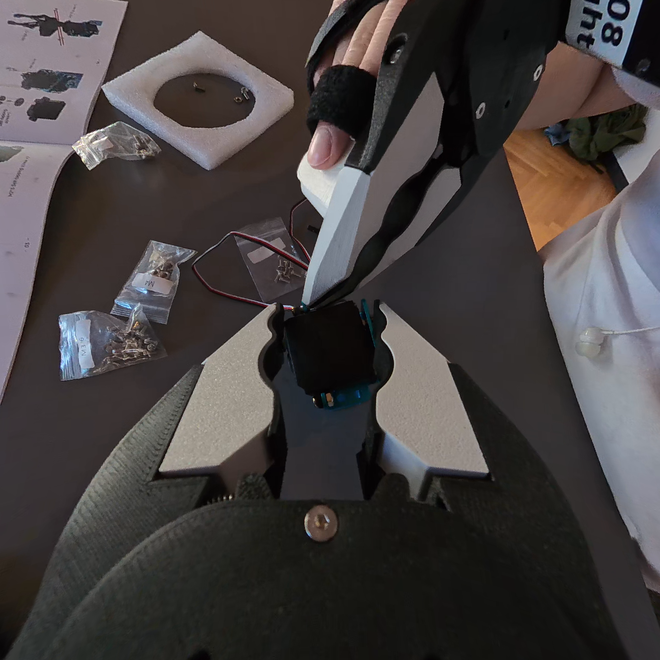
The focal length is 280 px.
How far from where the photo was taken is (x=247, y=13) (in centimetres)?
31.4

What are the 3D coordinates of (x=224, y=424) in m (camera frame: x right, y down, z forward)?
(-0.028, 0.025, 0.073)

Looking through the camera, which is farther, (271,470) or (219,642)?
(271,470)

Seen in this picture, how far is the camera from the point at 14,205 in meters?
0.192

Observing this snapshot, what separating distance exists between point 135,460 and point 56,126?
311mm

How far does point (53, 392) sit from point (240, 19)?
0.415m

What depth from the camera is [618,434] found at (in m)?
0.181

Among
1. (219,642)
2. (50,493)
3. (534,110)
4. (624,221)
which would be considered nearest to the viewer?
(219,642)

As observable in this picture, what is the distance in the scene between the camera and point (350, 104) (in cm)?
10.9

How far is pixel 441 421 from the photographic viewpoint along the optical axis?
0.073 metres

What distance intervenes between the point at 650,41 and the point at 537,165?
95.82 inches

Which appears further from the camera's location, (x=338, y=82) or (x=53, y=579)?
(x=338, y=82)

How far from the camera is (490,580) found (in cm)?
4.3

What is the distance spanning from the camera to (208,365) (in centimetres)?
9.3

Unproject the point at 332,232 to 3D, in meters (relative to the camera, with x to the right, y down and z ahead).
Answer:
(0.001, -0.043, 0.121)

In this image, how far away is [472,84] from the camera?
0.359 feet

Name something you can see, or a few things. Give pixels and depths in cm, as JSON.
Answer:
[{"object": "open booklet", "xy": [35, 143], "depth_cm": 22.0}, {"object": "dark table", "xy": [446, 321], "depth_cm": 21.7}, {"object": "teal metal bracket", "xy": [344, 396], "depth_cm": 14.1}, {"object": "black servo", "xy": [328, 346], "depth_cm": 13.7}]

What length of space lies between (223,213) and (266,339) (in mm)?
165
